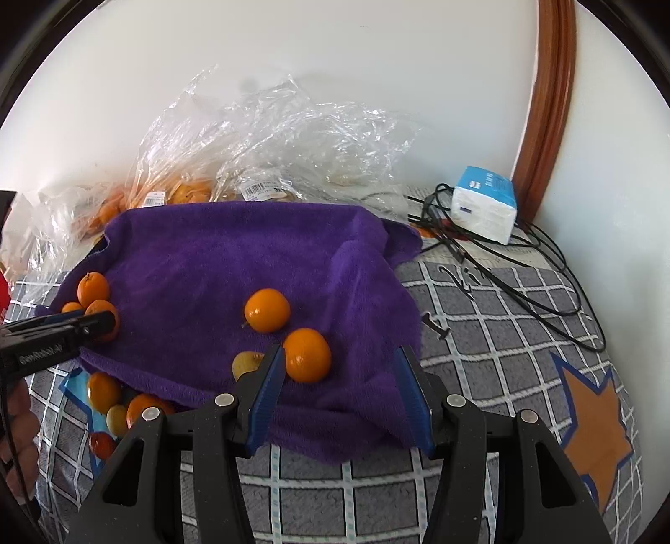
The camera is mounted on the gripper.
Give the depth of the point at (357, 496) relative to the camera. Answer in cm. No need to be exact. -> 11
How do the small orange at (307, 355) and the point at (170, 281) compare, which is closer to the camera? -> small orange at (307, 355)
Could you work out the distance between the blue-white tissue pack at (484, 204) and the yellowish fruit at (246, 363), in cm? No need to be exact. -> 31
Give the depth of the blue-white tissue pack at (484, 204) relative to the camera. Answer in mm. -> 277
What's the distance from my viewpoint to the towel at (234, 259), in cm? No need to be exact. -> 24
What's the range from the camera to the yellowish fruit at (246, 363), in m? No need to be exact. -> 0.14
